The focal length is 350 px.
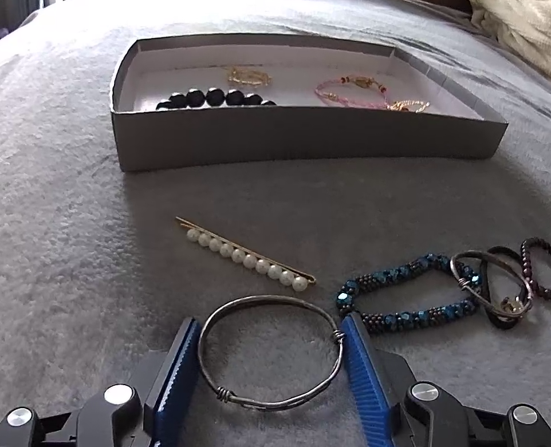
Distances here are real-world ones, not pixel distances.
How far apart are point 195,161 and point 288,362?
123 mm

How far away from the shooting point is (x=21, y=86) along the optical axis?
0.28m

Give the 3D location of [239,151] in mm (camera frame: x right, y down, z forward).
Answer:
(-20, -40, 192)

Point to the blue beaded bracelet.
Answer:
(405, 291)

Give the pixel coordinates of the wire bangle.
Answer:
[270,356]

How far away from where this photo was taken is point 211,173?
0.19 meters

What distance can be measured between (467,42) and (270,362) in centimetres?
100.4

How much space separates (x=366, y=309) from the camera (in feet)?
0.43

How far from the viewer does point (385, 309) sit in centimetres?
13.3

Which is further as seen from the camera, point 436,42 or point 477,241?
point 436,42

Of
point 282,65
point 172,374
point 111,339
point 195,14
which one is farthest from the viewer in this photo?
point 195,14

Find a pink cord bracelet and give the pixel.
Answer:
(347,90)

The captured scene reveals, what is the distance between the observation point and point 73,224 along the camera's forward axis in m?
0.15

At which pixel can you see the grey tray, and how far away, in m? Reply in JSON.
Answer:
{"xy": [307, 139], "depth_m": 0.199}

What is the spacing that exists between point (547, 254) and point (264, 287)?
0.18m

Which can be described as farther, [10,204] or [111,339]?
[10,204]

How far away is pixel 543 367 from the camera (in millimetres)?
107

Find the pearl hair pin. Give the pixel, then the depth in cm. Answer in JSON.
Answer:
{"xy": [246, 256], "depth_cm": 14.2}

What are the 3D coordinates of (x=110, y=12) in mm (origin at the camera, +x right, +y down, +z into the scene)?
(-339, -442, 579)

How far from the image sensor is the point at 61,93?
27.0 cm

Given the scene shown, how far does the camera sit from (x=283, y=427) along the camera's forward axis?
3.55 inches

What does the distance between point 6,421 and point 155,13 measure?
2.251ft

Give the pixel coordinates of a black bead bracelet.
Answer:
(216, 98)
